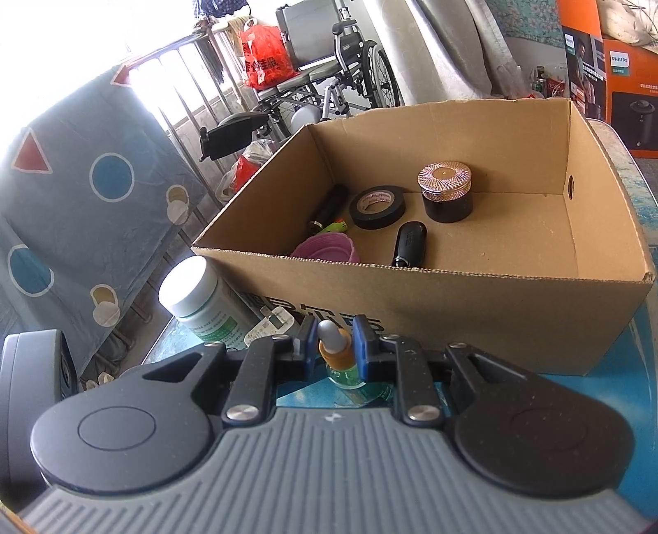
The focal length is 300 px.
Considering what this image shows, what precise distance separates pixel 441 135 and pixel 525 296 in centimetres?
23.4

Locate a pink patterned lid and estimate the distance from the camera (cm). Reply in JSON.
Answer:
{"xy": [446, 191], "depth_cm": 28.9}

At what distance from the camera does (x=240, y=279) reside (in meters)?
0.244

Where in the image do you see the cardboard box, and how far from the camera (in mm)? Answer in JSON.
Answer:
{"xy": [473, 312], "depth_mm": 150}

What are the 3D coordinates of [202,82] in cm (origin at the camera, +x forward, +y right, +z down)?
(152.4, -77.9, -101.7)

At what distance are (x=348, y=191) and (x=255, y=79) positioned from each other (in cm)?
119.6

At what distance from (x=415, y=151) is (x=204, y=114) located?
165.9 cm

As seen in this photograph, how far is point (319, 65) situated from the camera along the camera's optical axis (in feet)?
4.514

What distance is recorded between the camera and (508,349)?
0.543 feet

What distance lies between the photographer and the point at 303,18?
1417 millimetres

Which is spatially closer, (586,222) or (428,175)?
(586,222)

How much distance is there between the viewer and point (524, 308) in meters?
0.131

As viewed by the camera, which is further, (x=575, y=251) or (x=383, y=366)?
(x=575, y=251)

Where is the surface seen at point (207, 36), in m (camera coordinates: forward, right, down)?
(1.447, -0.778, -1.336)

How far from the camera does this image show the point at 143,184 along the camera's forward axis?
3.964 feet

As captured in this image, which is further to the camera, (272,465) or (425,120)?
(425,120)

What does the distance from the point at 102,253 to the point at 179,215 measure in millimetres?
458

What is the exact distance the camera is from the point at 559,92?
4.147ft

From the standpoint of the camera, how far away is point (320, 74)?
1.191 m

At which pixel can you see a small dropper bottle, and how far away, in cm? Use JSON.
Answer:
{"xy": [338, 356], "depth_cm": 13.7}
